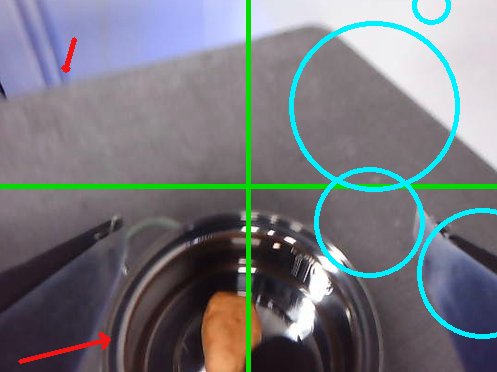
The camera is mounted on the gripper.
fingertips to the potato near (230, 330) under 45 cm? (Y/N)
Y

